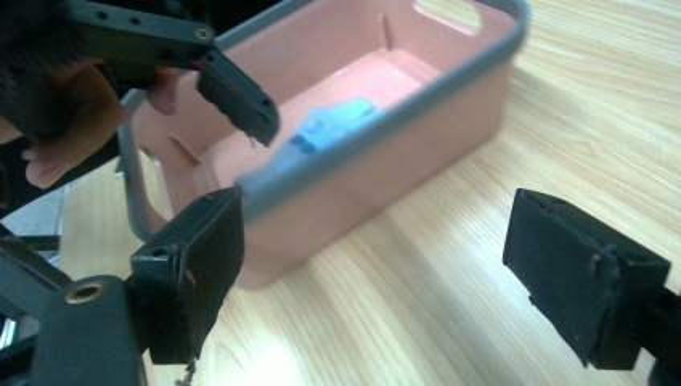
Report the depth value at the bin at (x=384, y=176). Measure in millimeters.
227 mm.
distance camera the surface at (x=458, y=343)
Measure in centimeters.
19.2 cm.
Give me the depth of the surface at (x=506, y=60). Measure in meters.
0.206 m.
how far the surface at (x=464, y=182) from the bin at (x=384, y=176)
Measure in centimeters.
6.6 cm.
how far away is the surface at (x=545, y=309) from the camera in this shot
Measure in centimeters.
8.2 cm.
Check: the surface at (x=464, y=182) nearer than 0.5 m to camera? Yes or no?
Yes.
